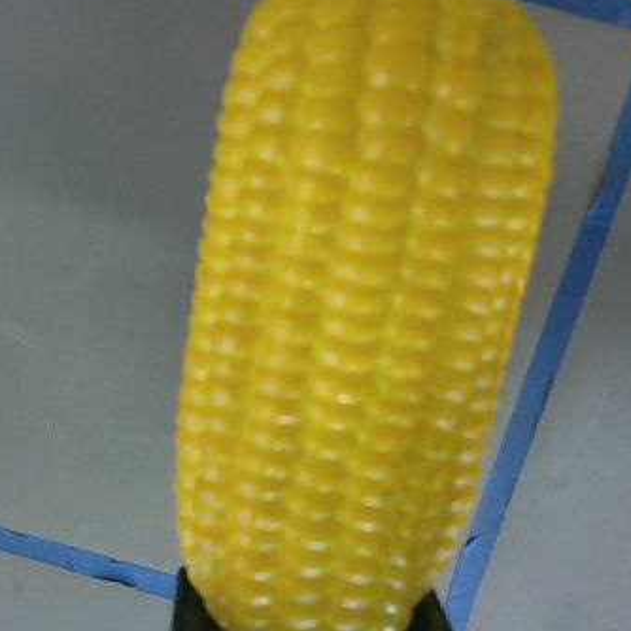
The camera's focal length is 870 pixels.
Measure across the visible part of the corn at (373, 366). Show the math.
True size ~ 4.6 cm
Endpoints: (189, 340), (499, 385)
Size in the image = sqrt((499 - 189)**2 + (385 - 340)**2) = 313 px
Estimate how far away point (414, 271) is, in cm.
11.8
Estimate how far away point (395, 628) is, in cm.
13.3
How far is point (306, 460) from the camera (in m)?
0.126
